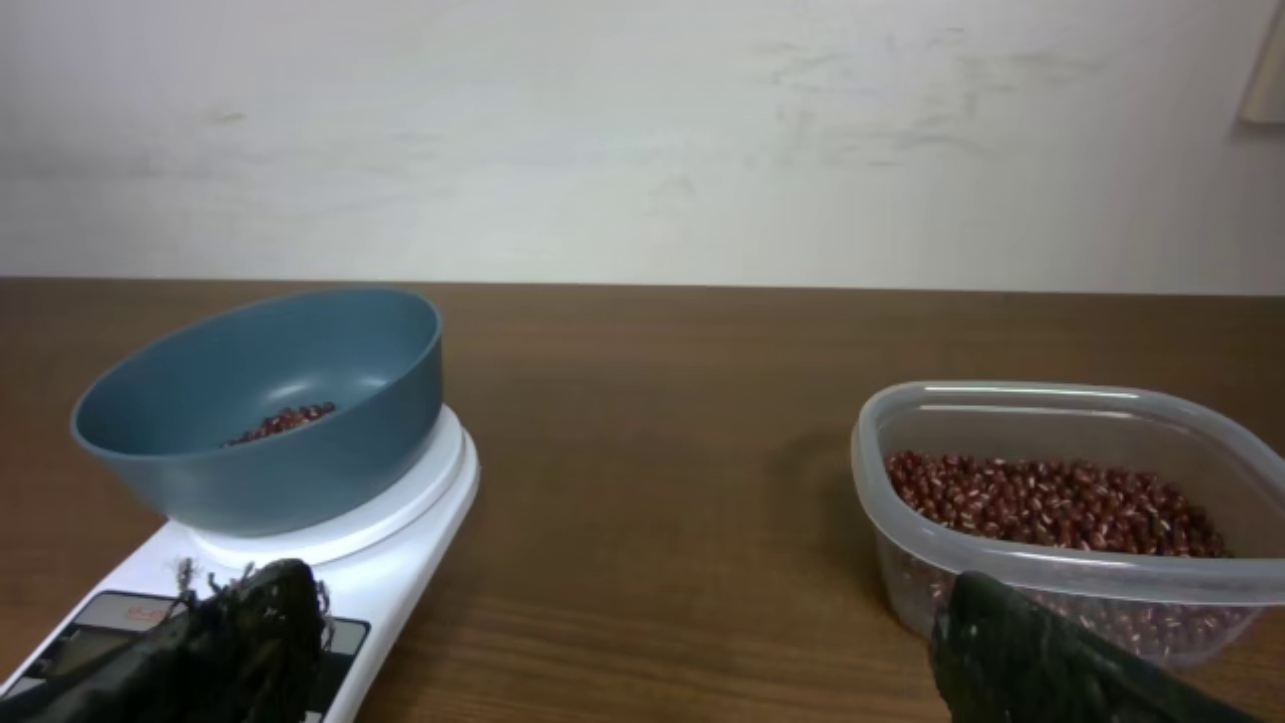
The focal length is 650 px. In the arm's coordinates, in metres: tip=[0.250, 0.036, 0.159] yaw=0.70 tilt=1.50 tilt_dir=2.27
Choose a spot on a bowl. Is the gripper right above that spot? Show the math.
Bowl: at (342, 344)
Spot straight below the gripper: below the picture
Gap right in the picture ≈ -0.190 m
Gap up in the picture ≈ 0.290 m
Picture right, in the arm's axes = (cos(yaw), sin(yaw)) = (cos(0.70), sin(0.70)) = (0.765, 0.644)
Picture up, in the arm's axes = (-sin(yaw), cos(yaw)) = (-0.644, 0.765)
Move = gap right * picture right + gap up * picture up = -0.190 * (0.765, 0.644) + 0.290 * (-0.644, 0.765) = (-0.332, 0.099) m
Goal = tip + move = (0.250, 0.036) + (-0.332, 0.099) = (-0.082, 0.135) m
Length of the move = sqrt((-0.332)^2 + 0.099^2) = 0.346 m
Lined up (within 0.02 m)? 0.346 >= 0.02, so no
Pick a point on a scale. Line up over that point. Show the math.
Scale: at (372, 551)
Spot straight below the gripper: below the picture
Gap right in the picture ≈ -0.139 m
Gap up in the picture ≈ 0.163 m
Picture right, in the arm's axes = (cos(yaw), sin(yaw)) = (cos(0.70), sin(0.70)) = (0.765, 0.644)
Picture up, in the arm's axes = (-sin(yaw), cos(yaw)) = (-0.644, 0.765)
Move = gap right * picture right + gap up * picture up = -0.139 * (0.765, 0.644) + 0.163 * (-0.644, 0.765) = (-0.211, 0.035) m
Goal = tip + move = (0.250, 0.036) + (-0.211, 0.035) = (0.039, 0.071) m
Length of the move = sqrt((-0.211)^2 + 0.035^2) = 0.214 m
Lined up already (within 0.02 m)? 0.214 >= 0.02, so no
